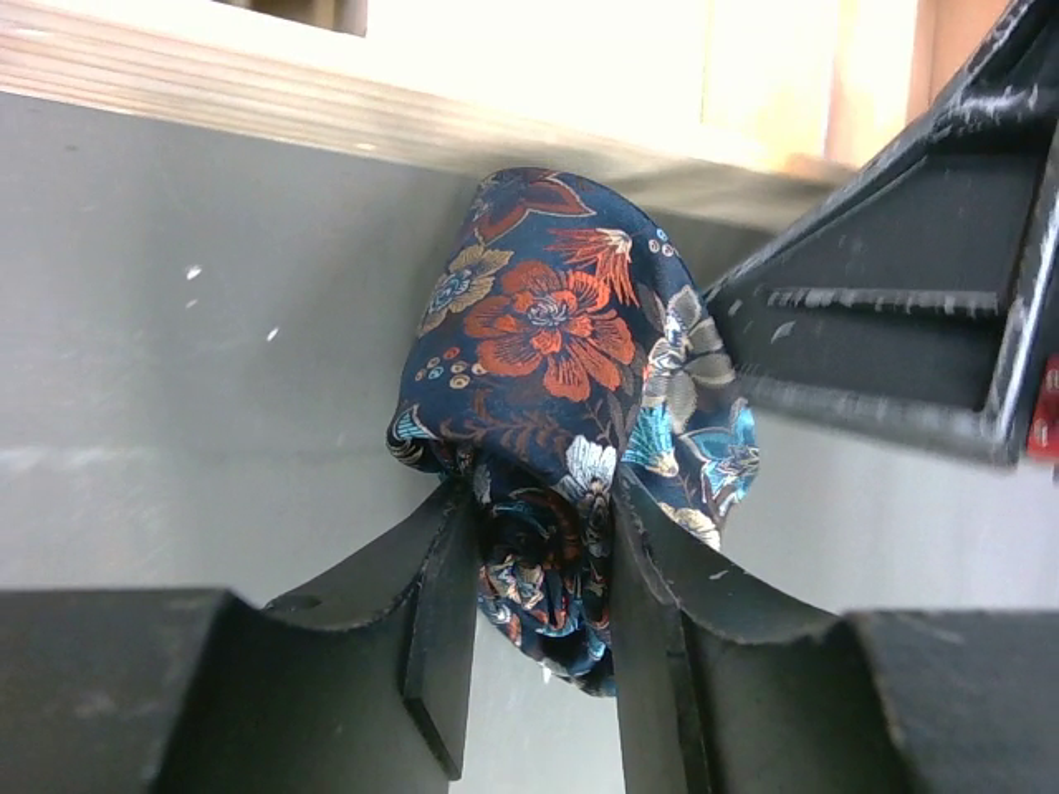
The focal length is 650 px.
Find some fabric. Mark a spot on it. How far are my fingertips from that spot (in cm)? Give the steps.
Where the fingertips would meet: pixel (542, 481), depth: about 14.9 cm
Fabric: pixel (568, 356), depth: about 12.3 cm
Ahead = object depth - fingertip depth = 12.3 - 14.9 = -2.6 cm
Right of the fingertips: about 0.5 cm
Down from the fingertips: about -2.7 cm
Distance = sqrt(ahead^2 + right^2 + down^2) = sqrt((-2.6)^2 + 0.5^2 + (-2.7)^2) = 3.8 cm
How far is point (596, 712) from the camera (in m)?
0.203
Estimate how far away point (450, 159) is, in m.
0.158
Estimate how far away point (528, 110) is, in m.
0.125
